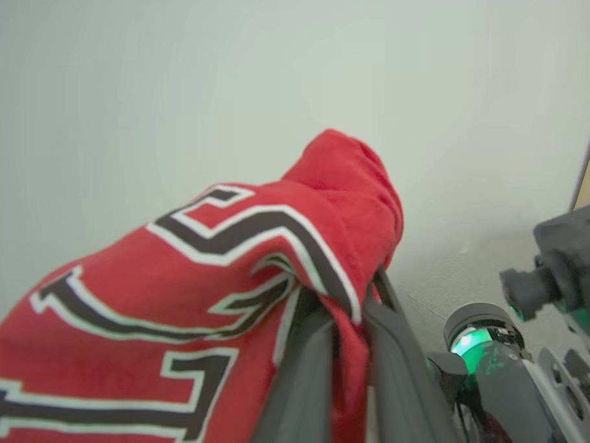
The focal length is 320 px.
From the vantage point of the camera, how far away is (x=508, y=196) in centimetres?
108.7

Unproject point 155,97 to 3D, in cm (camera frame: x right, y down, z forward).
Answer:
(-21.7, -19.5, 54.1)

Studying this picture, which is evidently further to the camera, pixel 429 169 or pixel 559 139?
pixel 559 139

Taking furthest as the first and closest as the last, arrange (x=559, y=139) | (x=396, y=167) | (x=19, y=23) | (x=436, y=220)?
(x=559, y=139), (x=436, y=220), (x=396, y=167), (x=19, y=23)

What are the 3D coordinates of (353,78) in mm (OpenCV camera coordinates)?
(126, -308, 684)

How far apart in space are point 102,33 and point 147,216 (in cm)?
27.6

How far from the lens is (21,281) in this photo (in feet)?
1.727

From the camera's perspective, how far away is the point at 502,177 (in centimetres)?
103.2

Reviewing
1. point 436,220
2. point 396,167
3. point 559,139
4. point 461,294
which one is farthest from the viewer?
point 559,139

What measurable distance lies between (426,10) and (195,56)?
539 millimetres

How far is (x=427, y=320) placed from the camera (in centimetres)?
52.1

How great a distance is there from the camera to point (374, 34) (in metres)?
0.676

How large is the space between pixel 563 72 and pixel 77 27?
55.59 inches

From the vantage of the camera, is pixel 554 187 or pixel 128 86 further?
pixel 554 187

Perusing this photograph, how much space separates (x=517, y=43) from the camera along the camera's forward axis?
877 mm

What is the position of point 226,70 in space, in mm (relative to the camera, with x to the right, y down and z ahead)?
(-114, -258, 576)

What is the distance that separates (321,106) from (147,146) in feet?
1.105

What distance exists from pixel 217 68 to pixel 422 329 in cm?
56.7

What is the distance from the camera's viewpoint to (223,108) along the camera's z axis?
59.0 centimetres

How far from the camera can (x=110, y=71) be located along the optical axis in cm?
50.8

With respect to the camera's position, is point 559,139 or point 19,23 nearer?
point 19,23

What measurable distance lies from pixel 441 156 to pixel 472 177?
180 millimetres

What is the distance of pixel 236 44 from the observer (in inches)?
22.44
